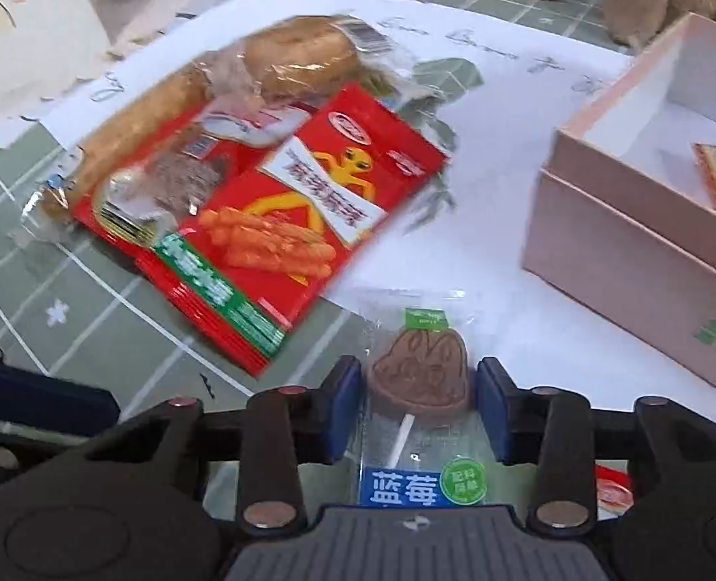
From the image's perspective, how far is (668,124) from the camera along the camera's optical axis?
24.8 centimetres

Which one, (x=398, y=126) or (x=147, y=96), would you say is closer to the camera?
(x=398, y=126)

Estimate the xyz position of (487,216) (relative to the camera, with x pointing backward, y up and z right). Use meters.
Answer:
(-0.218, 0.033, 0.058)

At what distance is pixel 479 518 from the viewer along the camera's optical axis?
0.189 ft

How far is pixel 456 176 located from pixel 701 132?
168 mm

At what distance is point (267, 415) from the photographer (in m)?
0.09

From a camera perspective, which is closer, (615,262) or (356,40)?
(615,262)

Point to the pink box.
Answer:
[711,295]

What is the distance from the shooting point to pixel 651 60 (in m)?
0.19

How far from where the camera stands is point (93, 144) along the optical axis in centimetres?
23.8

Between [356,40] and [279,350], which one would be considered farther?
[356,40]

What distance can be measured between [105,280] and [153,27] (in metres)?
0.33

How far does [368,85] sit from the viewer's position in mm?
254

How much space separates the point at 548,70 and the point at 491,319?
0.21 meters

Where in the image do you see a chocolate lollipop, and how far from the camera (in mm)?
(419, 365), 135 mm

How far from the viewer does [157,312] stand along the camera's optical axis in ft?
0.66

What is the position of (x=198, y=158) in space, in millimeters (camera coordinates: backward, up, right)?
(-212, 58, -74)

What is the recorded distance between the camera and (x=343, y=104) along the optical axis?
9.12 inches

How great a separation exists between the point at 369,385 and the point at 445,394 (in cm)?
2.1
